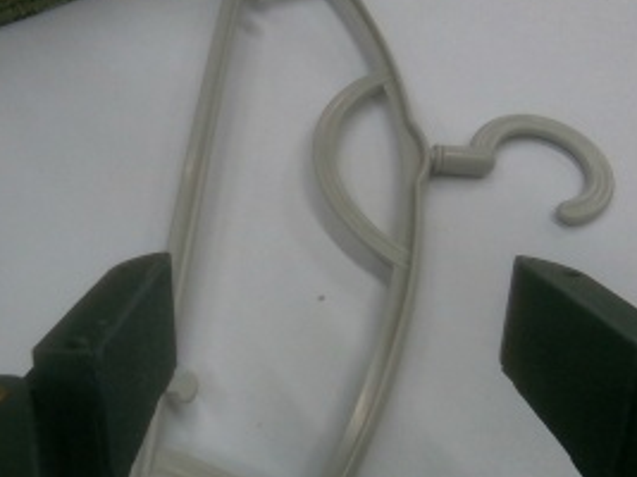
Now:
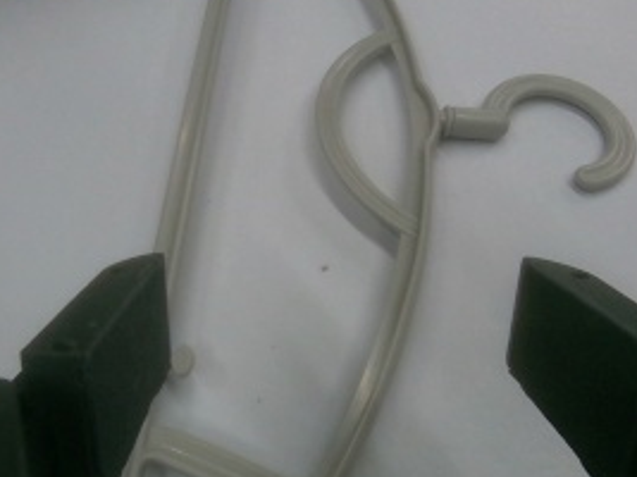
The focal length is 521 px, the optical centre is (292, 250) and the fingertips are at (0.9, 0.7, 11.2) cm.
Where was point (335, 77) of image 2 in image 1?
[331, 115]
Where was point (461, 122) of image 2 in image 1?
[450, 160]
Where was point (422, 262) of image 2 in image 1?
[414, 291]
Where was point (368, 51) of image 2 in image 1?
[362, 91]
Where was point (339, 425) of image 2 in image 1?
[337, 447]
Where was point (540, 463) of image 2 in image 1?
out of view
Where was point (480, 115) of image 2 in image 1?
[468, 153]
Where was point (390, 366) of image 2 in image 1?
[384, 389]
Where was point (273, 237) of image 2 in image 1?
[272, 268]
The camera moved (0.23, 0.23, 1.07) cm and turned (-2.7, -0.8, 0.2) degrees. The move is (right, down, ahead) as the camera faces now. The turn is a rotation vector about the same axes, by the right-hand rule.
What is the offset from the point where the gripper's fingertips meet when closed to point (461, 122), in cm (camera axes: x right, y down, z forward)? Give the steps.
Same point in image 1: (450, 160)
Lens distortion: small
Corrected for the turn = (450, 160) rotated by (2.7, 0.8, -0.2) degrees = (459, 133)
Disparity in y = 133 - 122 = 11 px
Pixels from centre = 133 - 250 = -117 px
Depth = (focal length * move down - pixels from centre * move ahead) / disparity = (521 * 0.23 - (-117) * 1.07) / 11 = (119.83 - (-125.19)) / 11 = 245.02 / 11 = 22.3 cm
Right of the camera = (x - centre x) * depth / focal length = (461 - 292) * 22.3 / 521 = 7.2 cm
Down from the camera = (y - centre y) * depth / focal length = (122 - 250) * 22.3 / 521 = -5.5 cm
From the fingertips = (right, down, depth) - fingertips = (7.2, -5.5, 22.3) - (0.9, 0.7, 11.2) = (6.3, -6.2, 11.1) cm
If I closed now, would that point be between the fingertips? no
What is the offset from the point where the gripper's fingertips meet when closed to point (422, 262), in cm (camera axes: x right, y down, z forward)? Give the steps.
Same point in image 1: (414, 291)
Lens distortion: small
Corrected for the turn = (414, 291) rotated by (2.7, 0.8, -0.2) degrees = (421, 266)
Disparity in y = 266 - 262 = 4 px, too small to triangulate
Depth ≈ 18.8 cm
Right of the camera = (x - centre x) * depth / focal length = (422 - 292) * 18.8 / 521 = 4.7 cm
Down from the camera = (y - centre y) * depth / focal length = (262 - 250) * 18.8 / 521 = 0.4 cm
From the fingertips = (right, down, depth) - fingertips = (4.7, 0.4, 18.8) - (0.9, 0.7, 11.2) = (3.8, -0.3, 7.6) cm
If I closed now, would that point be between the fingertips? no
